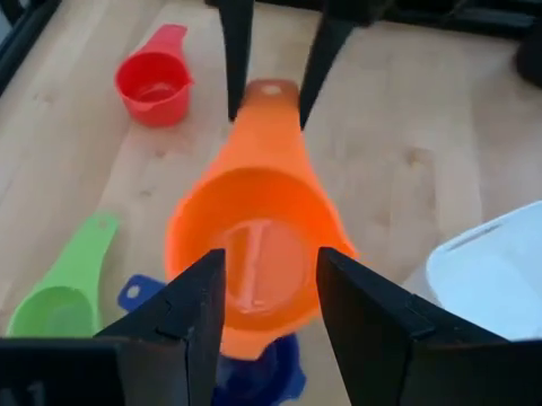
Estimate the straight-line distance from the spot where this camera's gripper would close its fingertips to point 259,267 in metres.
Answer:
0.08

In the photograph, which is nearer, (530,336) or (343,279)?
(343,279)

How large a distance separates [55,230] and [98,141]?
0.10m

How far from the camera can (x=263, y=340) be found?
165 mm

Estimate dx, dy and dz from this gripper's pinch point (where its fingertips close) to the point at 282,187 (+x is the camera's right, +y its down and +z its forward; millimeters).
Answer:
(5, -28, 76)

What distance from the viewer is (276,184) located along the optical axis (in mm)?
186

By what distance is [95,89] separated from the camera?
1.322 feet

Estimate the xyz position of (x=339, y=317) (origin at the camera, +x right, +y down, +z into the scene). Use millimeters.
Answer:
(16, 28, 89)

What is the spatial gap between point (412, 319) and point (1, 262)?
359 mm

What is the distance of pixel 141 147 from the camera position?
375mm

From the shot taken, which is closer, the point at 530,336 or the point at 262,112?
the point at 262,112

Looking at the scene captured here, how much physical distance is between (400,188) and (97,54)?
0.38 meters

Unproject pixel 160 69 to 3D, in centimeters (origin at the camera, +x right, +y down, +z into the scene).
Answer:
(-11.9, -14.4, 38.5)

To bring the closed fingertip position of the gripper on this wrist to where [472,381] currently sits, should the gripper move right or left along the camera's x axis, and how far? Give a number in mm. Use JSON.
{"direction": "right", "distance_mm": 24}

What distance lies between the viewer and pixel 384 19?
50.0cm

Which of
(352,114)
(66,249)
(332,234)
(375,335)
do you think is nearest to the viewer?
(375,335)

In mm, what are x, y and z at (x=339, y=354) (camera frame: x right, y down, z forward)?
(17, 37, 91)

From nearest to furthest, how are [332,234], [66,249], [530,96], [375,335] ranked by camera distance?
[375,335], [332,234], [66,249], [530,96]

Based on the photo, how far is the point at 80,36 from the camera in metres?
0.44

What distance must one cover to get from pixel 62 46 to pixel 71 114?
0.11 metres

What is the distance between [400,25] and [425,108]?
142mm

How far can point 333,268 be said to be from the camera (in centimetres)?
9.1

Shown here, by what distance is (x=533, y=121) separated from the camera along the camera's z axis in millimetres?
442

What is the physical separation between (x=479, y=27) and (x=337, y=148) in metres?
0.28

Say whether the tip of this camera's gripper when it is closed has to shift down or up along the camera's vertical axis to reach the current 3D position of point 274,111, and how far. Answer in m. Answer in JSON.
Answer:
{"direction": "up", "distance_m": 0.068}

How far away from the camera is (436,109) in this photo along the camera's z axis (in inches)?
17.15

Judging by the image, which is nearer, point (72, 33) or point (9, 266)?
point (9, 266)
